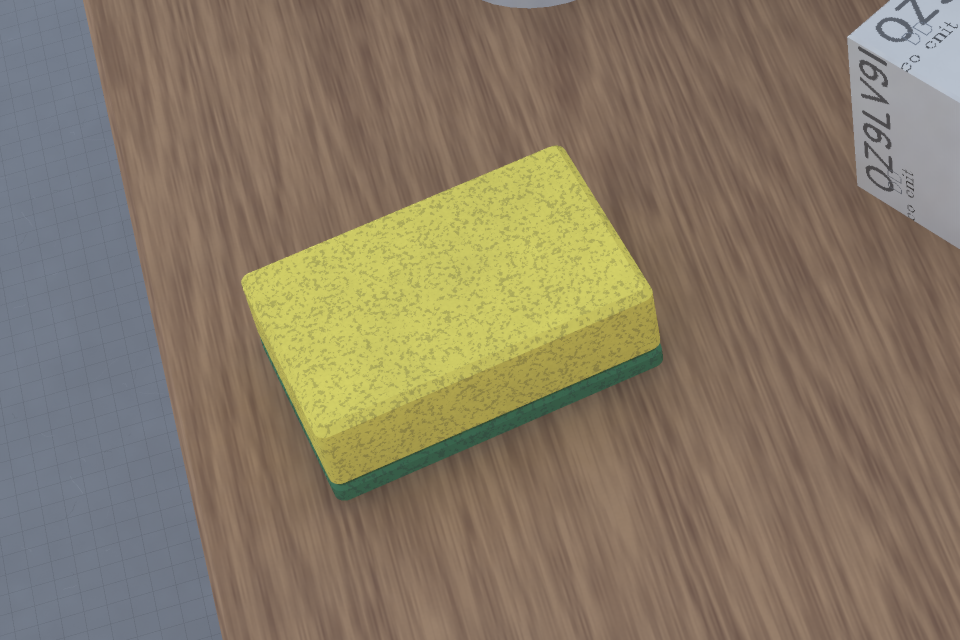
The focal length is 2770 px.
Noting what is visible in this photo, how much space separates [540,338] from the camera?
649 mm

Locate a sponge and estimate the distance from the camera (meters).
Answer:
[453,321], 0.655 meters

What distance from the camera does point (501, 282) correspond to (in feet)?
2.167

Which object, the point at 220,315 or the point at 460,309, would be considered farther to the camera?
the point at 220,315

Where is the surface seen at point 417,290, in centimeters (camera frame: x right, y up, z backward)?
(-1.5, 0.7, -66.3)

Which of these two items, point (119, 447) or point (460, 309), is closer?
point (460, 309)

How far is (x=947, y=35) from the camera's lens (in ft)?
2.138

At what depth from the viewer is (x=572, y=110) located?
73.1 cm

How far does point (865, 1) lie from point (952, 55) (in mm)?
95

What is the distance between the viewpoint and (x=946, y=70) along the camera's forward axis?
64.5 cm

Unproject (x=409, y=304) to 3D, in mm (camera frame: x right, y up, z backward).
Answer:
(-17, 4, -661)

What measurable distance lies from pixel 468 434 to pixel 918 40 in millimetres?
142

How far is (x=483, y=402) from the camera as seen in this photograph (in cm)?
65.6

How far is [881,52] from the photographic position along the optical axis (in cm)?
65.2

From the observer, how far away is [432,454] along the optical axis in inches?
26.07

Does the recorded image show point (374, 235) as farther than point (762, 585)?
Yes

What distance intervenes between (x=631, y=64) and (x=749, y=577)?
0.546 ft

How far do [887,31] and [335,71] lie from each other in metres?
0.167
